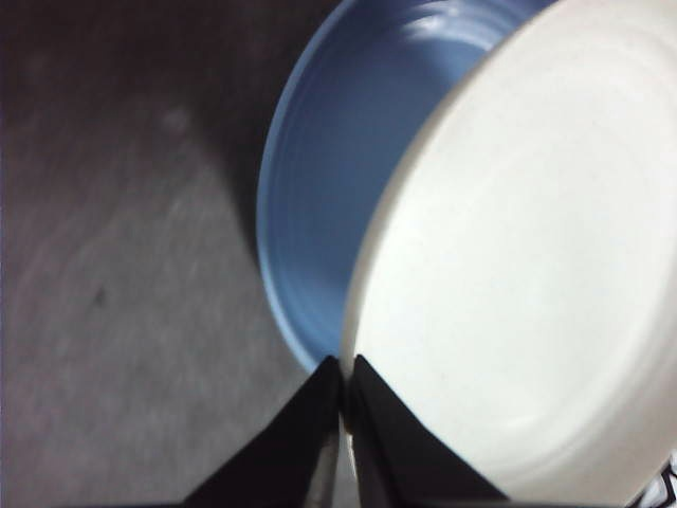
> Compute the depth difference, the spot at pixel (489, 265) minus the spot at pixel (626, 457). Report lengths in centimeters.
-7.0 cm
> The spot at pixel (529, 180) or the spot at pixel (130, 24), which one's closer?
the spot at pixel (529, 180)
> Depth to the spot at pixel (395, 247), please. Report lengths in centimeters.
11.3 cm
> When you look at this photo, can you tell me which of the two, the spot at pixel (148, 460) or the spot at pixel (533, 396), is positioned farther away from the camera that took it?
the spot at pixel (148, 460)
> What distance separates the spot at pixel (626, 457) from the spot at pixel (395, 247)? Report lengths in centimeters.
16.6 cm
